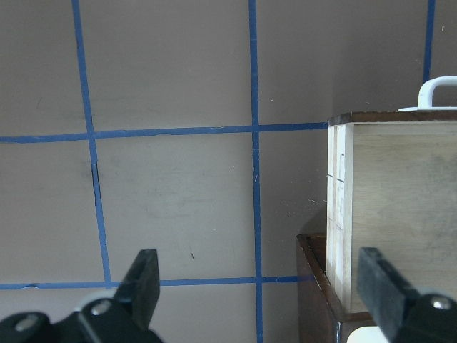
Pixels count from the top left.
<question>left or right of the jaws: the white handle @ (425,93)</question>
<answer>Right.</answer>
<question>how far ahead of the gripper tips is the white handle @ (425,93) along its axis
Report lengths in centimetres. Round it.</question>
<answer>19 cm along the approach axis.</answer>
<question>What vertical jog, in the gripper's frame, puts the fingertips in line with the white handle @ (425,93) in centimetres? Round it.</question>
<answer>Move 8 cm up.</answer>
